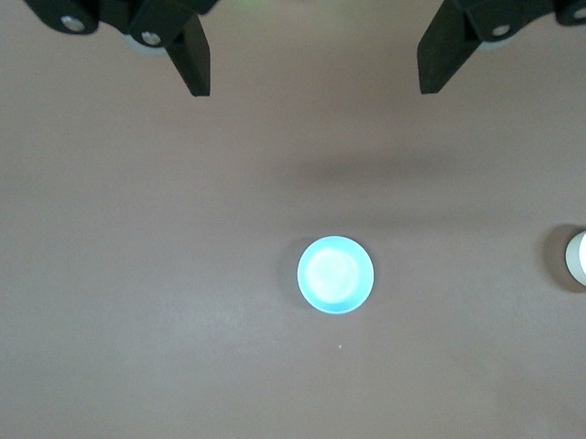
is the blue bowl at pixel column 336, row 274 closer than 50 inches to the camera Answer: Yep
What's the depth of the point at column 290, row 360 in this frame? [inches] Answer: 22.5 inches
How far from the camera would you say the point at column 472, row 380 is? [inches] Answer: 22.7 inches
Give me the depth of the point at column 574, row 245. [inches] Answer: 23.2 inches
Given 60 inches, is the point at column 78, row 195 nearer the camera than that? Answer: Yep
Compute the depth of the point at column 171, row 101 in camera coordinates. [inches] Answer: 25.2 inches
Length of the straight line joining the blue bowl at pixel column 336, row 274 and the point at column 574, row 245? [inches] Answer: 15.9 inches
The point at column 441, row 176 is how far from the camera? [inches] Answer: 25.0 inches
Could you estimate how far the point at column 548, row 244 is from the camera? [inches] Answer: 24.5 inches
